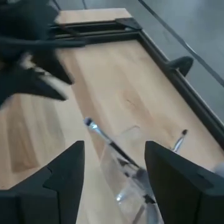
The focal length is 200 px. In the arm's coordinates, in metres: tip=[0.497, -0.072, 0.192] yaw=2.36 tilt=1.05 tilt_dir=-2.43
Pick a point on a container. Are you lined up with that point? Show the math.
Container: pixel (136, 171)
Going straight down, the gripper lands at: (82, 221)
Gap right in the image ≈ 0.051 m
Gap up in the image ≈ 0.038 m
Image right, in the arm's axes = (cos(yaw), sin(yaw)) = (cos(2.36), sin(2.36)) = (-0.710, 0.704)
Image up, in the arm's axes = (-sin(yaw), cos(yaw)) = (-0.704, -0.710)
Move = gap right · image right + gap up · image up = 0.051 · (-0.710, 0.704) + 0.038 · (-0.704, -0.710) = (-0.063, 0.009) m
Target = tip + move = (0.497, -0.072) + (-0.063, 0.009) = (0.434, -0.063) m
Distance to move = √((-0.063)² + 0.009²) = 0.064 m
Lined up (within 0.02 m)? 0.064 ≥ 0.02, so no
